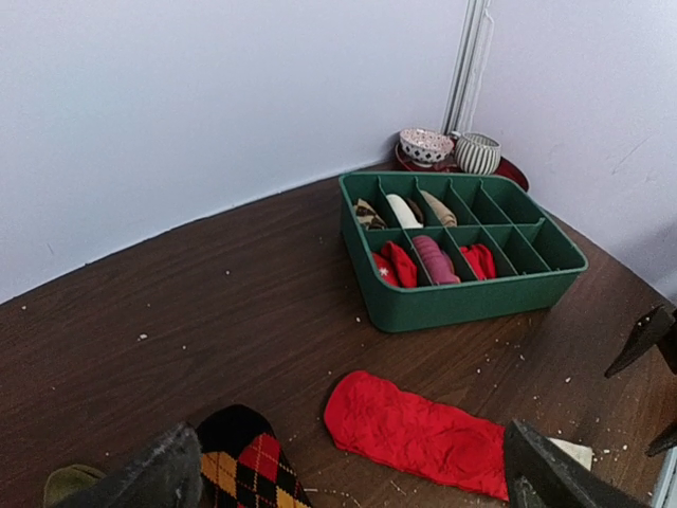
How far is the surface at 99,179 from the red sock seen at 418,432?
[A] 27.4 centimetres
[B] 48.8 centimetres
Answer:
B
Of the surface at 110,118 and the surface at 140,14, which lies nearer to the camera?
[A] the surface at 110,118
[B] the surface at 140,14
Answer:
B
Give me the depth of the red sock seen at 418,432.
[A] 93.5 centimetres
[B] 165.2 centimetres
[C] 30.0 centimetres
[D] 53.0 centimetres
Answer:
C
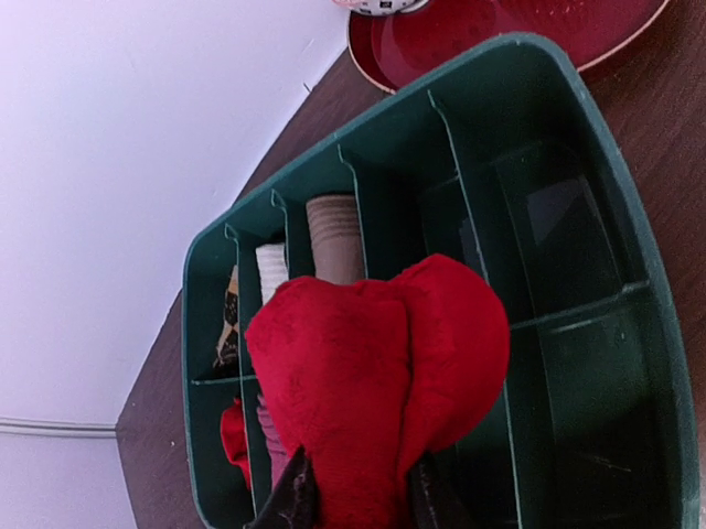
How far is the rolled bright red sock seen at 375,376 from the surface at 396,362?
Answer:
0.7 centimetres
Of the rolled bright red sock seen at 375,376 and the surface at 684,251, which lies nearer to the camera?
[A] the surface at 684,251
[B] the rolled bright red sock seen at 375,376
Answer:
B
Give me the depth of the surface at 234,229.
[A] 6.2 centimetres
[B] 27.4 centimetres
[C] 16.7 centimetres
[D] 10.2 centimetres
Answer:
B
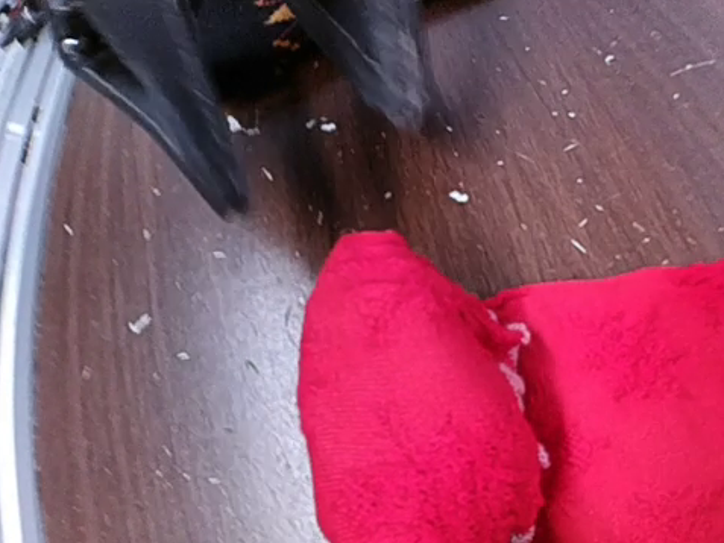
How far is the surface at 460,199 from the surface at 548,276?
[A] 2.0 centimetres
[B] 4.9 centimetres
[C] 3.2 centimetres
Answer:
C
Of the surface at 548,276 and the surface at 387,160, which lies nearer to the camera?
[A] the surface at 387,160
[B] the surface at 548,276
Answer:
B
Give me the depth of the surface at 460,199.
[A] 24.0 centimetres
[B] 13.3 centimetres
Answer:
B
